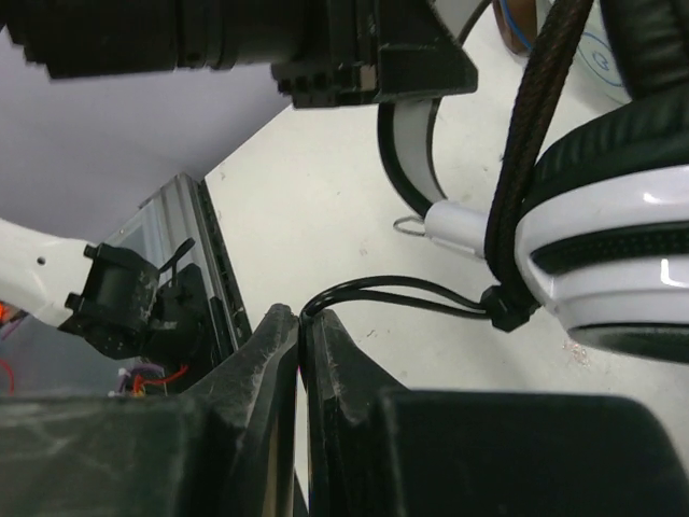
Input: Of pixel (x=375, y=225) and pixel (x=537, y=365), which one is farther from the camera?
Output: It's pixel (x=375, y=225).
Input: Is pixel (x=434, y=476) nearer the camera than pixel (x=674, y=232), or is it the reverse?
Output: pixel (x=434, y=476)
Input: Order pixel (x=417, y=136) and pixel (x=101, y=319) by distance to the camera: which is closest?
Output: It looks like pixel (x=417, y=136) is nearer.
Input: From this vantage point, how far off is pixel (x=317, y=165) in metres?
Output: The camera is 0.542 m from pixel (x=317, y=165).
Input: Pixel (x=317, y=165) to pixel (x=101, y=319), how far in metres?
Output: ~0.286 m
